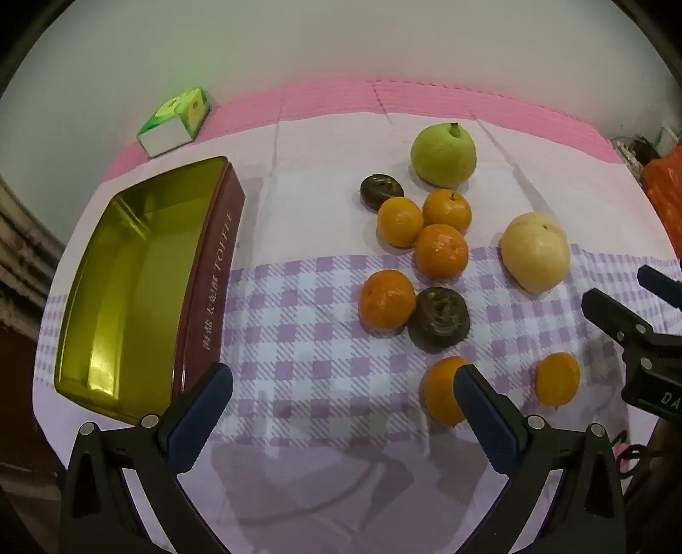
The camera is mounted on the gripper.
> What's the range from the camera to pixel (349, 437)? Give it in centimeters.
About 14.5 centimeters.
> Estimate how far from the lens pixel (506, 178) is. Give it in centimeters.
About 24.1 centimeters.
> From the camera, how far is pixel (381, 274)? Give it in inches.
About 6.4 inches.
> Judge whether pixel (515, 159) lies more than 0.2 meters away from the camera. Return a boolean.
True
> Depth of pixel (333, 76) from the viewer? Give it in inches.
About 14.2 inches.
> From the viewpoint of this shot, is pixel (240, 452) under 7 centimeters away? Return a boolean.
False
